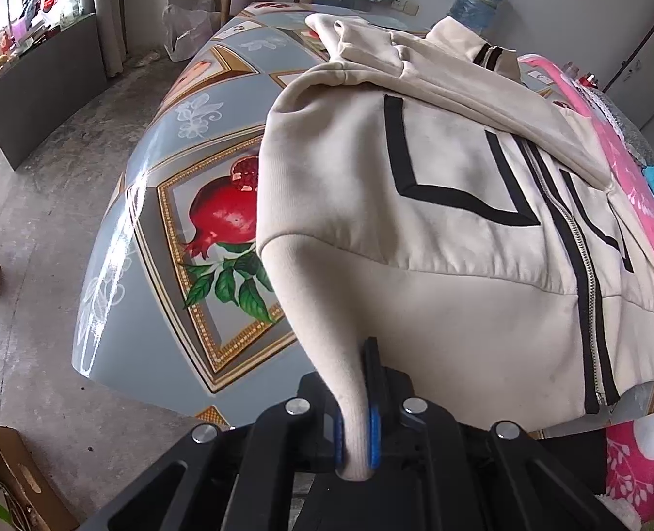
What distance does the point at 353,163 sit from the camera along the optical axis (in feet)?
0.536

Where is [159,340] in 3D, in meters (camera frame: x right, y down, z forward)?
(-0.074, 0.032, 0.114)

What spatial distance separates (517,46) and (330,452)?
2.352 meters

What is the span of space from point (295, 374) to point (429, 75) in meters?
0.296

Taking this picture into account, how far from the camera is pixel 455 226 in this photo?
6.31 inches

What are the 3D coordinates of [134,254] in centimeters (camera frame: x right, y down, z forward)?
(-9.8, -0.7, 12.8)

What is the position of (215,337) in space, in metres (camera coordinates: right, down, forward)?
(-0.048, 0.031, 0.119)

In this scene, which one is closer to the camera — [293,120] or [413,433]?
[413,433]

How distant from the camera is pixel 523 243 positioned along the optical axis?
16.2 cm

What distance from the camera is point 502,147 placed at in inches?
9.18

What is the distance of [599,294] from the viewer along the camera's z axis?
0.160 m

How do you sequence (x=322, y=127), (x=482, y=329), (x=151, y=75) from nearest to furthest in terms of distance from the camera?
(x=482, y=329) → (x=322, y=127) → (x=151, y=75)

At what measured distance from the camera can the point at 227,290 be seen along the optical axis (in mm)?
128

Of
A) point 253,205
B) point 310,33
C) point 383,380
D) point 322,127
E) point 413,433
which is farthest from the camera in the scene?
point 310,33

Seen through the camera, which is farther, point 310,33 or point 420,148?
point 310,33

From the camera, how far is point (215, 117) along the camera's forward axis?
18.1 centimetres

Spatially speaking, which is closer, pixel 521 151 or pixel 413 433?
pixel 413 433

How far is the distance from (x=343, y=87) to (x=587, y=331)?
0.269m

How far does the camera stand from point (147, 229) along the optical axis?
135 mm

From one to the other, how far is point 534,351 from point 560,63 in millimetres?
2454

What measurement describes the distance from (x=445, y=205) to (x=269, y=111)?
13.0 centimetres

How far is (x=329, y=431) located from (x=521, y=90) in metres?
0.485

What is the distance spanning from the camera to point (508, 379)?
0.124 meters
